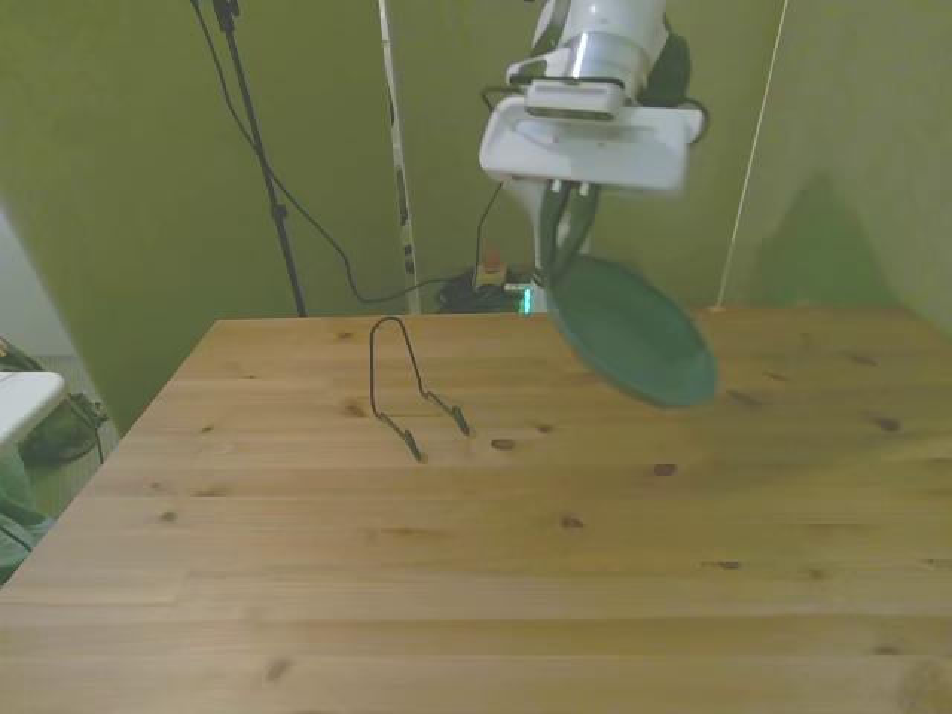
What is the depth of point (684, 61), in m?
0.623
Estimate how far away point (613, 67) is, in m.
0.516
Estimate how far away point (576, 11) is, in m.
0.547
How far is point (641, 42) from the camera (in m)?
0.524
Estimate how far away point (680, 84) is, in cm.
63.0
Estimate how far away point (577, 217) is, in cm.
54.3
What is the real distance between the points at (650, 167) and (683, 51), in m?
0.208
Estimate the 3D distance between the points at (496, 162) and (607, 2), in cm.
17.0
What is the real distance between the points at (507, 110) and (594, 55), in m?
0.095
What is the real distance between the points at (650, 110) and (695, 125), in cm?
4.2
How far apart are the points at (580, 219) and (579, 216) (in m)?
0.003
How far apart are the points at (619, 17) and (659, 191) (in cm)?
16.0
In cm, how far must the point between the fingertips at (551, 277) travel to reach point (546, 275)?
0.7
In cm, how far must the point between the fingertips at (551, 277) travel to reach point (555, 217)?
5.6
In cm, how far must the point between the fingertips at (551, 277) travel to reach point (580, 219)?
6.1
